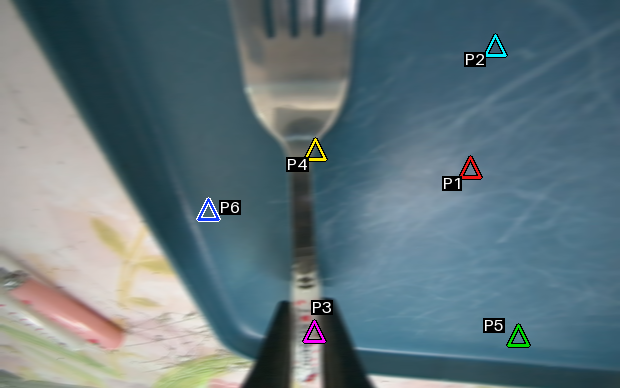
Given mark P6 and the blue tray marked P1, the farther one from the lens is mark P6.
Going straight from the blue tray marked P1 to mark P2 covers 0.029 metres.
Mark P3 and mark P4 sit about 0.060 metres from each other.
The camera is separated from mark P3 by 0.077 metres.
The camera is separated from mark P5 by 0.114 metres.
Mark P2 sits 0.045 metres from the camera.
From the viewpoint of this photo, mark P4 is 0.064 metres away.
